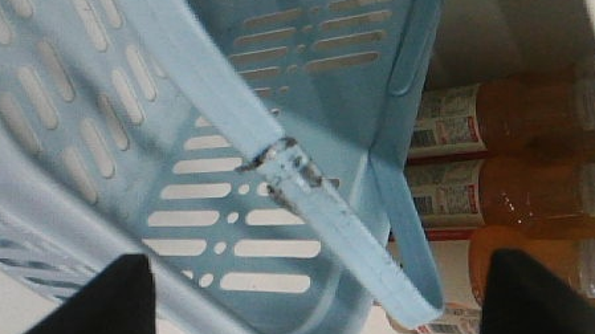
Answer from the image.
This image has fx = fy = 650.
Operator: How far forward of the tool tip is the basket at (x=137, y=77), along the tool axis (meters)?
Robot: 0.292 m
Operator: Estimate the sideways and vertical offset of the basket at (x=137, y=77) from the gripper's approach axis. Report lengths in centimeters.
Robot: left 11.1 cm, down 4.5 cm
